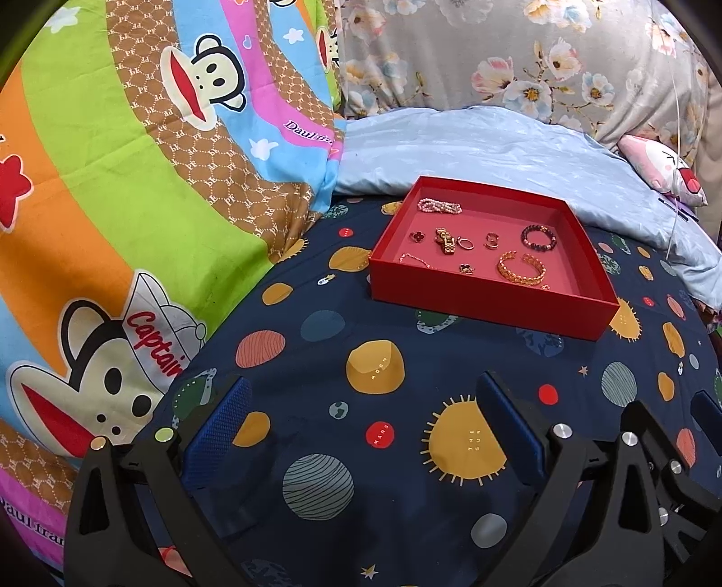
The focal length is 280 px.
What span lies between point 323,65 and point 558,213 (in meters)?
0.88

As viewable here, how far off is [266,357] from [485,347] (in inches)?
7.46

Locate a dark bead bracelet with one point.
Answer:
(538, 236)

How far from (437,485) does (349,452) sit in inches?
2.50

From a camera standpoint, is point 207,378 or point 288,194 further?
point 288,194

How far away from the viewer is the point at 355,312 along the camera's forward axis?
0.26 m

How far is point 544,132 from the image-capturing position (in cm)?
75.8

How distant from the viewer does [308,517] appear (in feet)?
0.43

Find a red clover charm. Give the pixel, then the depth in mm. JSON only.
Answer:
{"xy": [418, 235], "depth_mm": 342}

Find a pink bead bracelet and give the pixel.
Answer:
[440, 207]

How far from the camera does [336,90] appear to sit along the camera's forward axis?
0.80 metres

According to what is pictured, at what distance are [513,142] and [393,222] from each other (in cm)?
64.5

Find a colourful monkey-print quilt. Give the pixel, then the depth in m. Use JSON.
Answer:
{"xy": [136, 203], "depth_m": 0.197}

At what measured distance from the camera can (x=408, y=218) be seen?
1.190 ft

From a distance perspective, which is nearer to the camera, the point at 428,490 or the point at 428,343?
the point at 428,490

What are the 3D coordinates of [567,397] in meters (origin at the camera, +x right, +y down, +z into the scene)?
(0.169, 0.085, 0.170)

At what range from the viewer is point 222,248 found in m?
0.27

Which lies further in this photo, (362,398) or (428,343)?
(428,343)

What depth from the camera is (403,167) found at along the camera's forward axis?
45.9 cm

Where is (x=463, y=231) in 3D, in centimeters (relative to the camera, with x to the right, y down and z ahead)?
(14.0, -8.6, 35.8)

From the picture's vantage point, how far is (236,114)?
374 mm

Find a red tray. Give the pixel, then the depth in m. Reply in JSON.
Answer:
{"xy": [488, 300], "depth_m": 0.220}

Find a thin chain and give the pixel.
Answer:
(413, 260)
